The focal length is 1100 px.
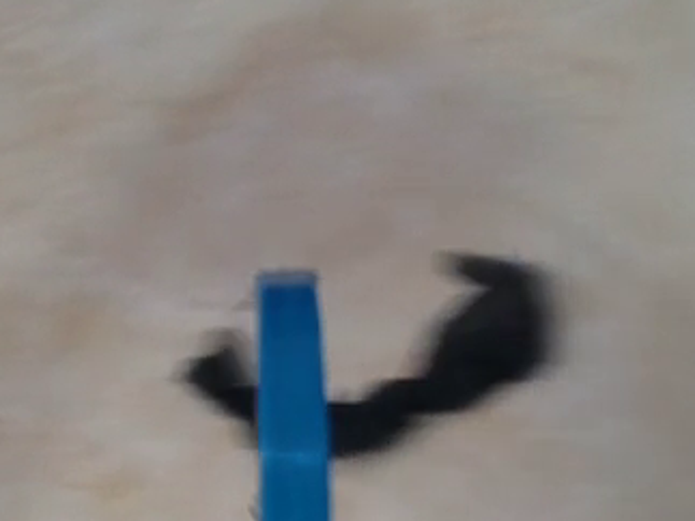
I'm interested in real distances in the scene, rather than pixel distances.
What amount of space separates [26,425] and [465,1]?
230mm

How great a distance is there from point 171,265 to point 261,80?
0.088 m

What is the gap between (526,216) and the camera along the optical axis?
1.173ft

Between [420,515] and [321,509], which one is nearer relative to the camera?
[321,509]

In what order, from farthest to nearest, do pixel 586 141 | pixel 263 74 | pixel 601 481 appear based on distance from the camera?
pixel 263 74 → pixel 586 141 → pixel 601 481

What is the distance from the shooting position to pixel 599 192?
1.158 feet

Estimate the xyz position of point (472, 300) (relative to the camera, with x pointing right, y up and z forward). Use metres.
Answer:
(0.039, -0.012, 0.342)

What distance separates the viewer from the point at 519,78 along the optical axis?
15.38 inches

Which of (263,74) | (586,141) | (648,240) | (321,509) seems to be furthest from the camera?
(263,74)

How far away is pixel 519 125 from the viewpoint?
37.9cm

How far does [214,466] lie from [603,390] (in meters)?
0.124

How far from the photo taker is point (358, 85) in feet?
1.361

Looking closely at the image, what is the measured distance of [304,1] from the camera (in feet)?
1.482

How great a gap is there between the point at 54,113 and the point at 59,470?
0.174 meters

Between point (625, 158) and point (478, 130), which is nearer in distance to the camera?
point (625, 158)

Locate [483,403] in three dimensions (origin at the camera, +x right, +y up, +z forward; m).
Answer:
(0.041, -0.043, 0.326)

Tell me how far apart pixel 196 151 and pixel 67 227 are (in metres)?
0.060

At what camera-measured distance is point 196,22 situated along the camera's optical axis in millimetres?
469

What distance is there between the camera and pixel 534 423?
0.317 metres

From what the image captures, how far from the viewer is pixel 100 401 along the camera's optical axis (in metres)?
0.375

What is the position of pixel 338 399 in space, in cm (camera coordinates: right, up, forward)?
(-0.3, -4.4, 34.4)

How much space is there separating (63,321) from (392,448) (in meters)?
0.144

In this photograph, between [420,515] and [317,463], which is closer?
[317,463]
